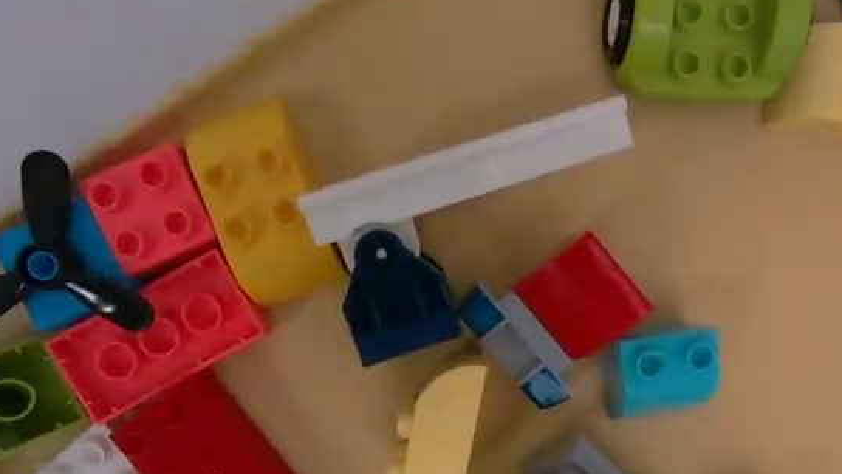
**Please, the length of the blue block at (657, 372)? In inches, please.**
1.5 inches.

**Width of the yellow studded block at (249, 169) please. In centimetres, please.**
3.3 centimetres.

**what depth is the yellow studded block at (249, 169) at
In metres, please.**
0.187 metres.

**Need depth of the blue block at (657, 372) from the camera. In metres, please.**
0.194 metres.

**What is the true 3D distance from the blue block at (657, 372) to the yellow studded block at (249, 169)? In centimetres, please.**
14.3 centimetres.

